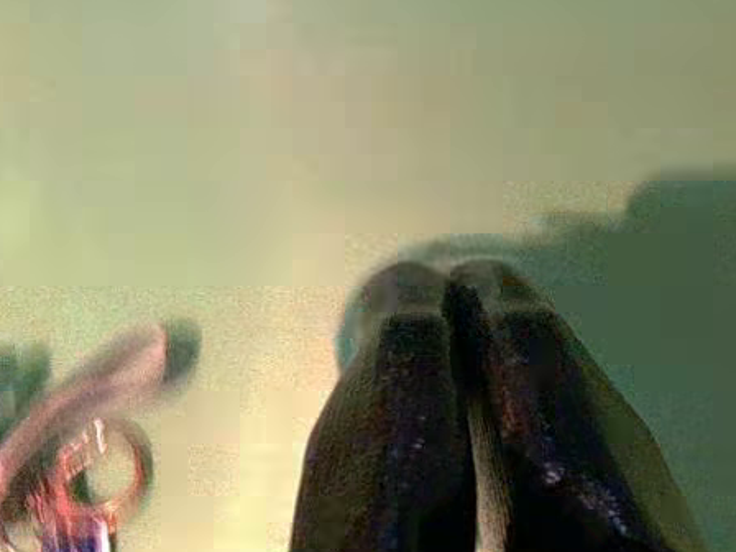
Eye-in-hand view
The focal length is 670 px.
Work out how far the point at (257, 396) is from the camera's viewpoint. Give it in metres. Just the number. 0.150
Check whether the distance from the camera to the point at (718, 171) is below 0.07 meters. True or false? false
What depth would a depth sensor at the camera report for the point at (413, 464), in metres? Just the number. 0.061
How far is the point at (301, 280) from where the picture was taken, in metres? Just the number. 0.156
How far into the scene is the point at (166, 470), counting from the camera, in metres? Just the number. 0.151
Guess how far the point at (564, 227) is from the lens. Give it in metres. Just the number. 0.149
